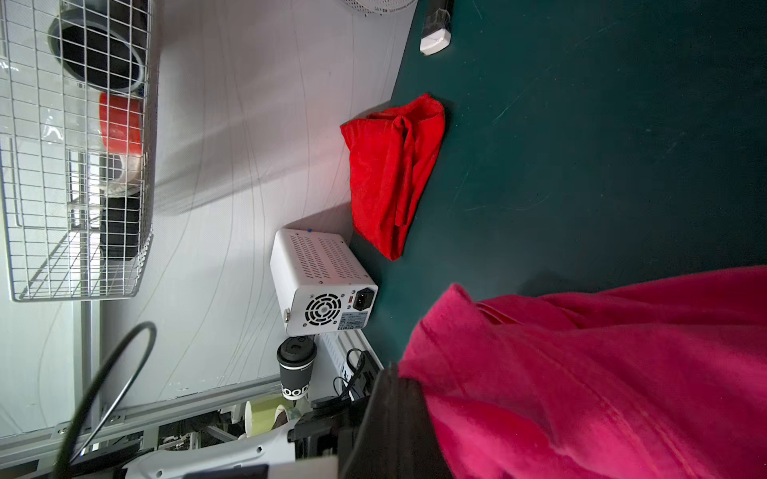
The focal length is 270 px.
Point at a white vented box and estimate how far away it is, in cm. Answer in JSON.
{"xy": [324, 282], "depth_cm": 42.7}
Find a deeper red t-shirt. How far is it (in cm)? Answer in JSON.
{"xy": [390, 174], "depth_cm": 40.3}
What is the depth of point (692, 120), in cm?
19.8
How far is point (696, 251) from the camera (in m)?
0.19
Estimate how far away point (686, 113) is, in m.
0.20
